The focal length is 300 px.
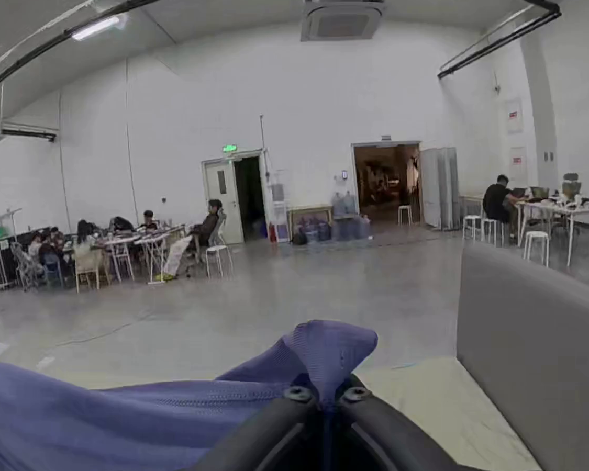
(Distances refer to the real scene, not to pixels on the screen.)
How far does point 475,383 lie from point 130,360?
2639 millimetres

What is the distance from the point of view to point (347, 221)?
6.049m

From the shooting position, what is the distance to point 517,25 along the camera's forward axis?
14.278 feet

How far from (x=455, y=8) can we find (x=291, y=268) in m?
6.863

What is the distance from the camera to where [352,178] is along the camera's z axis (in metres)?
6.625

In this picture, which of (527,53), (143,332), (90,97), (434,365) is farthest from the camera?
(90,97)

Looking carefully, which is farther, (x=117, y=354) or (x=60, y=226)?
(x=60, y=226)

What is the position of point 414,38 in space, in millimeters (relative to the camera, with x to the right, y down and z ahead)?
(2817, -4905, 5919)

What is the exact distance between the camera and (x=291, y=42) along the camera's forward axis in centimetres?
608.4

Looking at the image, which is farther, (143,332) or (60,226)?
(60,226)

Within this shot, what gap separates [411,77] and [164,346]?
723.9 centimetres

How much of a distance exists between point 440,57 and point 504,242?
16.058 ft

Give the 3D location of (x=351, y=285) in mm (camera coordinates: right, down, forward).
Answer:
(705, 627, 3647)

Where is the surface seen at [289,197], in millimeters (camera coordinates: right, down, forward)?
(-125, -863, 6737)

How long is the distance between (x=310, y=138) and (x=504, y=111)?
509.2 cm

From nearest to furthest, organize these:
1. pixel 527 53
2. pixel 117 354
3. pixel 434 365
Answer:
pixel 434 365, pixel 117 354, pixel 527 53

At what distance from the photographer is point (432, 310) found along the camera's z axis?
8.606 feet

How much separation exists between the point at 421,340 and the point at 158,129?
7030 mm

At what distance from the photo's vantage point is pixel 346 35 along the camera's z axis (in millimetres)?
3419

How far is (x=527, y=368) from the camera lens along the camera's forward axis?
563mm

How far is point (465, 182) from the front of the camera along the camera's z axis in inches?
255.59

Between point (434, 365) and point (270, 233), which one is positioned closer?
point (434, 365)

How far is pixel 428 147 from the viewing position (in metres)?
6.423
